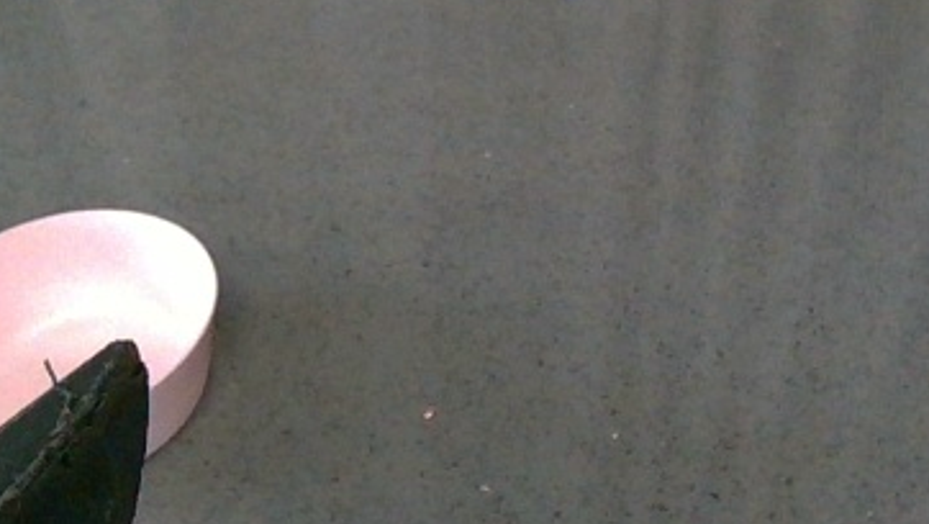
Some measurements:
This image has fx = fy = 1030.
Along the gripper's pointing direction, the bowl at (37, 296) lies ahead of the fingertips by 25.6 cm.
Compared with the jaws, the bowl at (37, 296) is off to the left.
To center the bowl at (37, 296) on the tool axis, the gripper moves 19.5 cm to the left and 19.7 cm down.
